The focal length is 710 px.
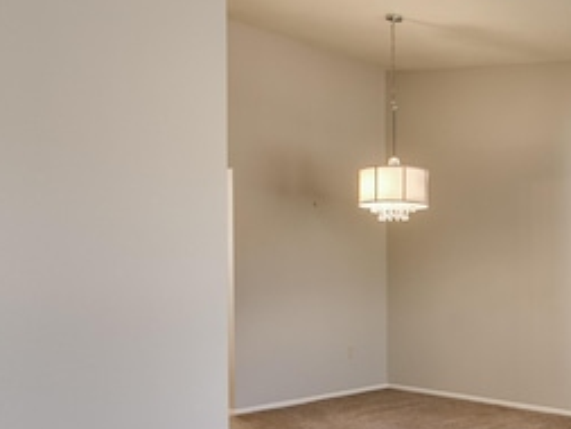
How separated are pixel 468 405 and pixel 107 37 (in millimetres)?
4161

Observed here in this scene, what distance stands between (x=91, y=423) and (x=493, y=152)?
4155 millimetres

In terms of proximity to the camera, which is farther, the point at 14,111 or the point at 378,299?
the point at 378,299

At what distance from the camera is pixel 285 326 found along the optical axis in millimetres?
5804

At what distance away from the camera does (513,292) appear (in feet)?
18.6

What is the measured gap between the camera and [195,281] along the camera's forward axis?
3.20 meters

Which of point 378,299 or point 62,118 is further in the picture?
point 378,299

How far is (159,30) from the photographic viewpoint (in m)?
3.14

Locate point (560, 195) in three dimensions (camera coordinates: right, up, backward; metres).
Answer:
(2.19, 0.15, -5.44)

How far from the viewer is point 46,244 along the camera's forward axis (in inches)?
110

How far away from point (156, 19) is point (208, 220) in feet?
2.82

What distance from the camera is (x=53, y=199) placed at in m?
2.82

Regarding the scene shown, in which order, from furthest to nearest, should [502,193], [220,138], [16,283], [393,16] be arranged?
[502,193]
[393,16]
[220,138]
[16,283]

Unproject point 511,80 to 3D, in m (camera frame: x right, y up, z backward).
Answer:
(1.88, 1.10, -5.80)

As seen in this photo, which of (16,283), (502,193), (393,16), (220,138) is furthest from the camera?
(502,193)

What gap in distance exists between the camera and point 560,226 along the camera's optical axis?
17.8 ft

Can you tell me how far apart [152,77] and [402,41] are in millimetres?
2815

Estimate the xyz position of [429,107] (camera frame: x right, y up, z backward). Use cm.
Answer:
(131, 95, -637)

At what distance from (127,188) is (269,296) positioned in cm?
287

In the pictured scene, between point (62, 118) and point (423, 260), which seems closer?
point (62, 118)

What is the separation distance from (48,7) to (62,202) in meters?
0.71

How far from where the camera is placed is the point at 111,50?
9.84 feet

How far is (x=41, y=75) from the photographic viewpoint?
9.25ft
